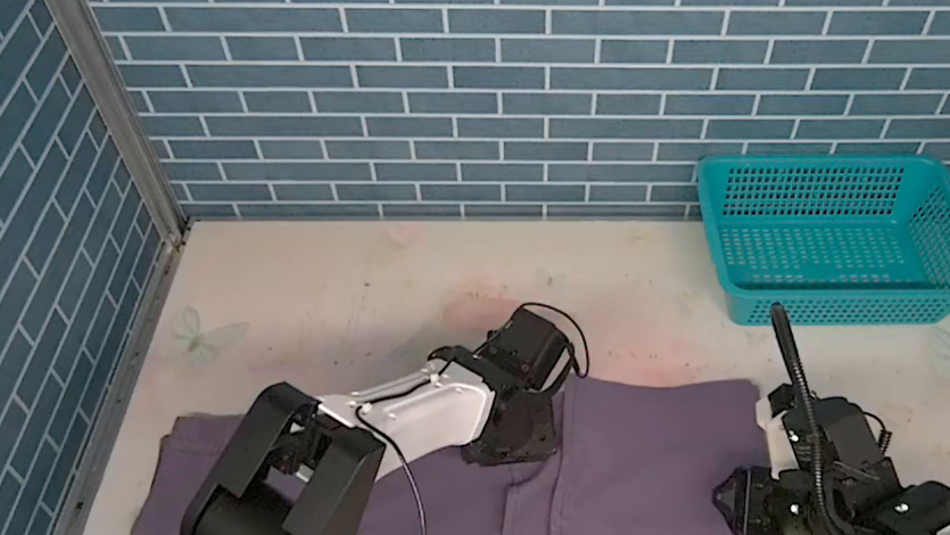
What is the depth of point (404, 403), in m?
0.617
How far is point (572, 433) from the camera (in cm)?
98.3
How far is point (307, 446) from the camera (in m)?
0.567
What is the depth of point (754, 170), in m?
1.189
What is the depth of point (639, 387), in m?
1.064
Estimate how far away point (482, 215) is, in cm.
127.2
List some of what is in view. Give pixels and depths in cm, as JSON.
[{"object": "teal plastic basket", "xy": [869, 238], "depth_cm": 122.5}]
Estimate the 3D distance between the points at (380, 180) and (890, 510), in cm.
83.3
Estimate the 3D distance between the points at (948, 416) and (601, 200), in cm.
55.1
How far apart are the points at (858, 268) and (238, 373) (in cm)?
86.2
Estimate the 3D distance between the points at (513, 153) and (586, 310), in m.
0.247
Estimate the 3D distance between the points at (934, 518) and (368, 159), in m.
0.866
